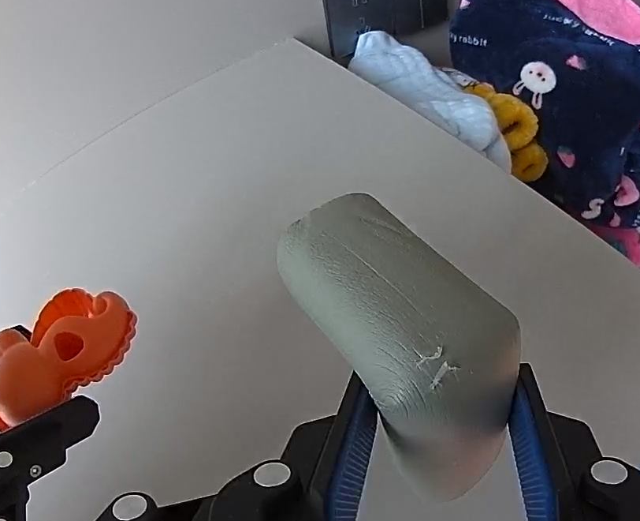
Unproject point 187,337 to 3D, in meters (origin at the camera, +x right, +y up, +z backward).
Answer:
(-0.080, -0.044, -0.277)

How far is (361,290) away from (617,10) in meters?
0.561

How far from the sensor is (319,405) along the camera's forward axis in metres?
0.234

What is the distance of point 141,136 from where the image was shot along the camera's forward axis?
0.427 meters

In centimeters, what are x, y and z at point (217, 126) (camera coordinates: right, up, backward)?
(-9.3, 11.3, -40.5)

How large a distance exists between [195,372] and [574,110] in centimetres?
39.1

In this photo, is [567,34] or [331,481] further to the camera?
[567,34]

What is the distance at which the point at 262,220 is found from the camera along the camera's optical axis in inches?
12.62

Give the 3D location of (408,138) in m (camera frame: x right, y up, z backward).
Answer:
(0.063, 0.090, -0.344)

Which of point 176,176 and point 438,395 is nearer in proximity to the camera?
point 438,395

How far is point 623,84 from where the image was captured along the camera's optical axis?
371 mm

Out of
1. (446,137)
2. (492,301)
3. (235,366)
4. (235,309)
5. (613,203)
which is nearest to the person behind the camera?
(492,301)

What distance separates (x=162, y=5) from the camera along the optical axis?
0.399m

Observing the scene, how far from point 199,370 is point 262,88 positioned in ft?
0.906

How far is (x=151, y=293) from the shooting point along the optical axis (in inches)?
11.95

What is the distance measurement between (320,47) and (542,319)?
0.415 m

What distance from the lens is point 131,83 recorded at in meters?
0.434

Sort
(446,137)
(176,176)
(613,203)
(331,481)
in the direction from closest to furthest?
(331,481)
(446,137)
(176,176)
(613,203)

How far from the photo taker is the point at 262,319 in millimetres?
273

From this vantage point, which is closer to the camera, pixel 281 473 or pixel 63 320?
pixel 281 473

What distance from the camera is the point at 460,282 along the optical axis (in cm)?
10.2

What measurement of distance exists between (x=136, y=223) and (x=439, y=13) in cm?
45.2

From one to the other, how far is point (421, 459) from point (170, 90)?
455 mm
